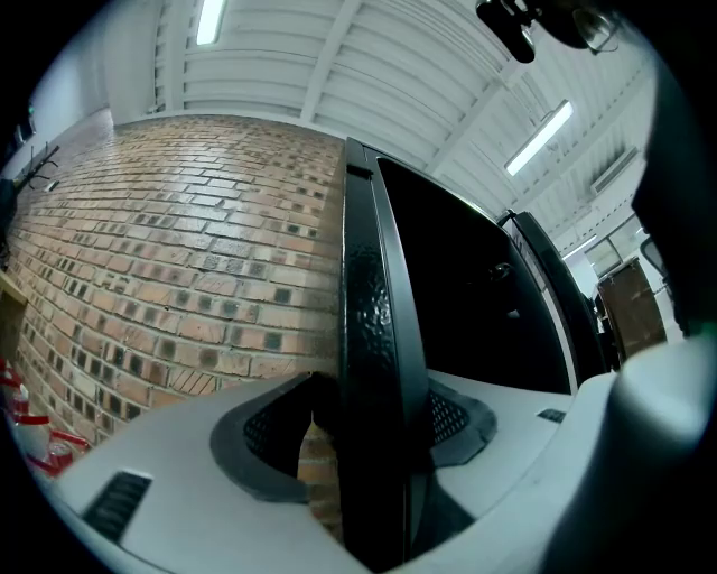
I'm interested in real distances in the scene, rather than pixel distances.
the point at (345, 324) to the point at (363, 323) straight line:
8 millimeters.
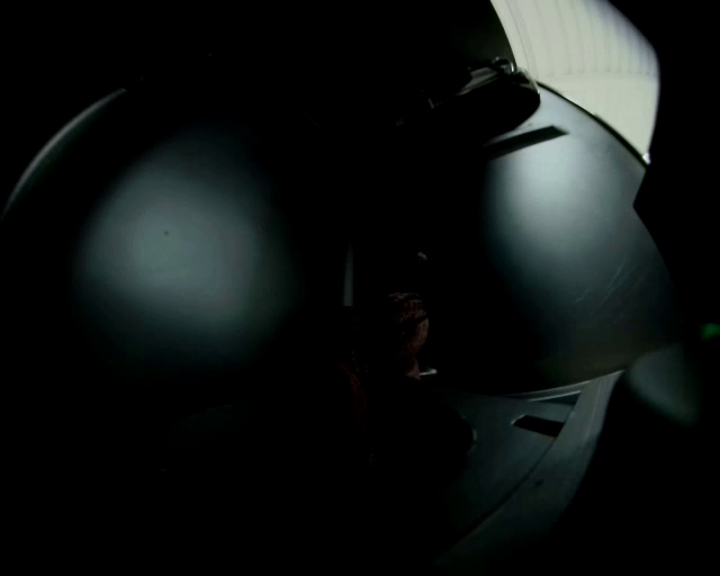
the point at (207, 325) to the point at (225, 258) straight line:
49 millimeters.
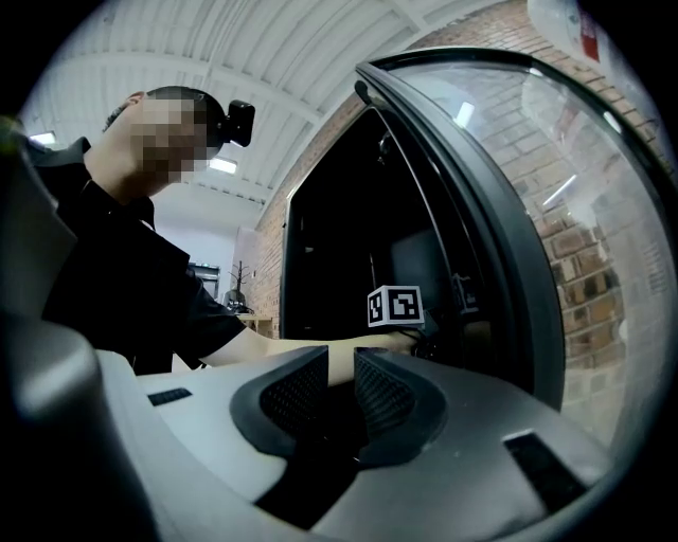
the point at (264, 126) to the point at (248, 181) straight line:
1031 millimeters.
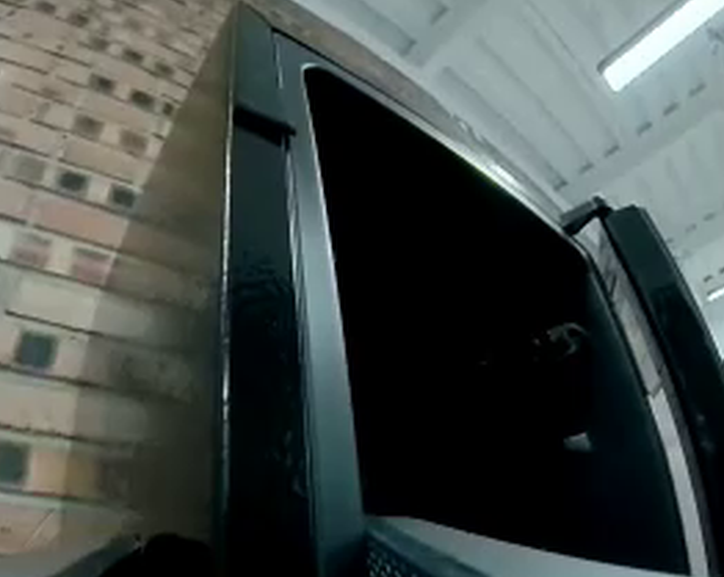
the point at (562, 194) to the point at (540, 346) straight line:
3103 millimeters.
